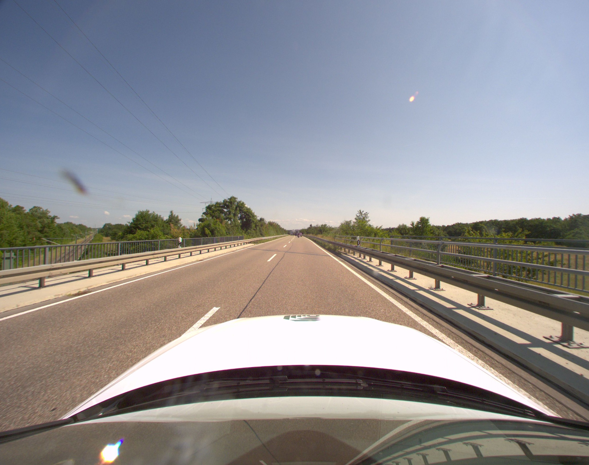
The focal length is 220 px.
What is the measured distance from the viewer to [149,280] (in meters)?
7.32

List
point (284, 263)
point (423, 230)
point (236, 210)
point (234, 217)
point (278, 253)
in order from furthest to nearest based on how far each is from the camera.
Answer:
point (423, 230), point (236, 210), point (234, 217), point (278, 253), point (284, 263)

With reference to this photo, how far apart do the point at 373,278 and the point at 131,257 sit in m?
9.06

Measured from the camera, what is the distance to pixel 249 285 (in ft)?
21.5

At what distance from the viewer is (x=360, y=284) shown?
634cm

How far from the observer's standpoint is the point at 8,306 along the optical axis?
14.9ft

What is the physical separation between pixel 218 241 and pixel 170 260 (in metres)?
9.40

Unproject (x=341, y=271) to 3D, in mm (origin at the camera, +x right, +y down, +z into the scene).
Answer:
(1692, 1558, 8696)

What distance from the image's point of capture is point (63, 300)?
516cm

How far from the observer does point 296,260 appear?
12457 millimetres

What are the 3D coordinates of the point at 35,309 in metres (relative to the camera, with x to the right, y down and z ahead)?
(-5.48, 1.60, 4.59)

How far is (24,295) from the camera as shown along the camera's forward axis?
5.22m

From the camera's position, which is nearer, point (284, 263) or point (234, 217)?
point (284, 263)

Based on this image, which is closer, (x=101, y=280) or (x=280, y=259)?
(x=101, y=280)

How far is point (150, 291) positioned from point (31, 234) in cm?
9833

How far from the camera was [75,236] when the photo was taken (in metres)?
46.4

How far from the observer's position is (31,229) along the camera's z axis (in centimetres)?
6699

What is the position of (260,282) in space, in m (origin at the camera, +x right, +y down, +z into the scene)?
(-1.18, 1.57, 6.80)

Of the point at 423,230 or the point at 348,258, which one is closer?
the point at 348,258

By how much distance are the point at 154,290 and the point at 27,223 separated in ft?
309

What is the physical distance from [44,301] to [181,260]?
6.93m

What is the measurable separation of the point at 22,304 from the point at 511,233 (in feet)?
60.7

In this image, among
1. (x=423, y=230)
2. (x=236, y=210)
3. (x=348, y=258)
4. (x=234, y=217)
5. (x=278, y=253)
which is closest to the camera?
(x=348, y=258)
